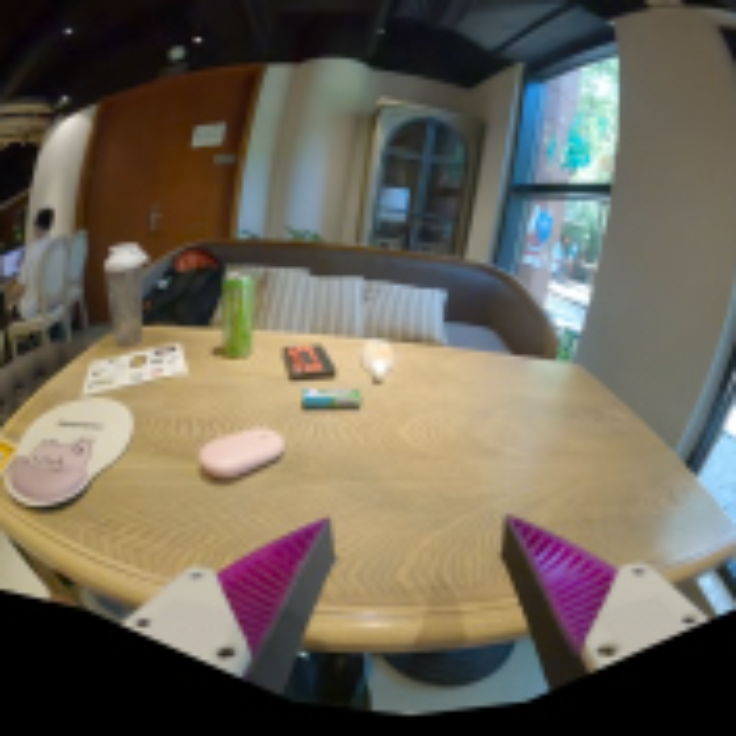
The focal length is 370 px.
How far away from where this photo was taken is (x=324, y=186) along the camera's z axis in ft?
9.14

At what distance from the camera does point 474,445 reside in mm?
473

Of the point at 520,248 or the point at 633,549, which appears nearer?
the point at 633,549

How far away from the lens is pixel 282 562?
0.11m

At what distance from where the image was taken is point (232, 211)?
2803mm

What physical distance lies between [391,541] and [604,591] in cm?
26.5

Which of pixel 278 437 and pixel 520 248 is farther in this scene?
pixel 520 248

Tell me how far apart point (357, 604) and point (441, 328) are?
125.2 centimetres

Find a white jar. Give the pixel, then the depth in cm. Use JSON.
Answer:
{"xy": [123, 286], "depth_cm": 61.6}

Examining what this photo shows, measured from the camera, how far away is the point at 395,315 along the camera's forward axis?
4.701ft

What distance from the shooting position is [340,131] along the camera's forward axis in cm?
262.4

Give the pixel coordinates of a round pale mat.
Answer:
[64, 449]

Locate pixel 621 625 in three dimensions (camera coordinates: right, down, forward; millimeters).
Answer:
(61, 64, 56)

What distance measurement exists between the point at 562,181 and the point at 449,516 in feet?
7.04

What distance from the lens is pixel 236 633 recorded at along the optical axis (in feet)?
0.23

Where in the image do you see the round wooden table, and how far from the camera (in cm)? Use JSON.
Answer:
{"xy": [424, 483], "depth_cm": 39.8}

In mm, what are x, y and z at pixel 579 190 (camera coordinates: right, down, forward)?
(1084, -970, 1535)

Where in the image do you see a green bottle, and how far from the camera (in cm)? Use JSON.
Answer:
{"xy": [236, 319], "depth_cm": 63.3}

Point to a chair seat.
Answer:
(340, 671)

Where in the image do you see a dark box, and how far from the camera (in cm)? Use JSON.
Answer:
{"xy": [311, 361], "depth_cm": 63.9}

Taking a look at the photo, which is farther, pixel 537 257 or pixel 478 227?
pixel 478 227

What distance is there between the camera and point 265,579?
10.1 cm

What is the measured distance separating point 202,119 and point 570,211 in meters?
3.12
